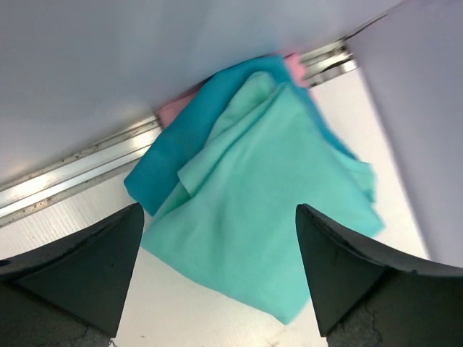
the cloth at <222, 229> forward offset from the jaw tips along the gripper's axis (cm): 5.6
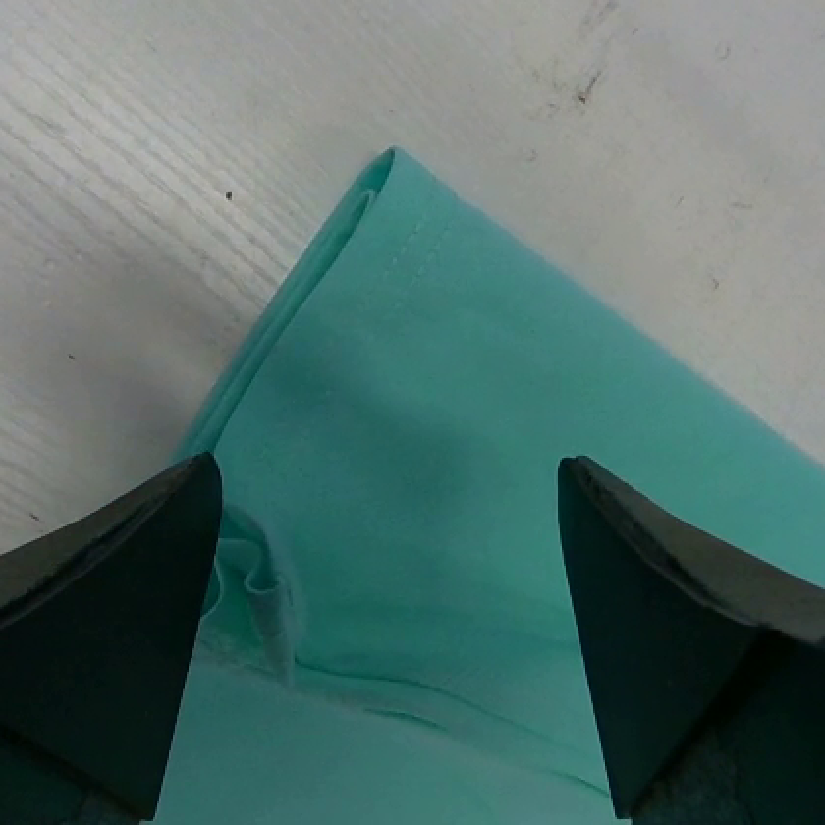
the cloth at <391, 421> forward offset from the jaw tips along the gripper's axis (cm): 3.1
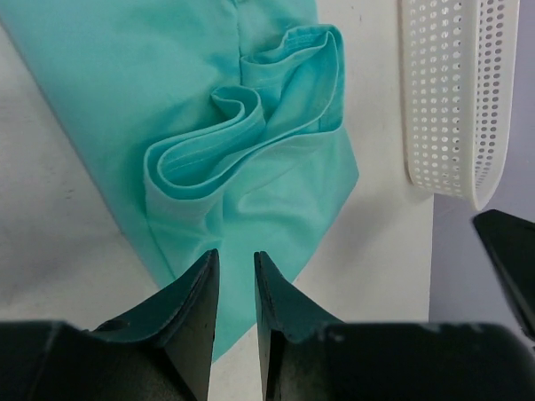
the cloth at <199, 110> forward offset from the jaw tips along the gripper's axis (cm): 9.6
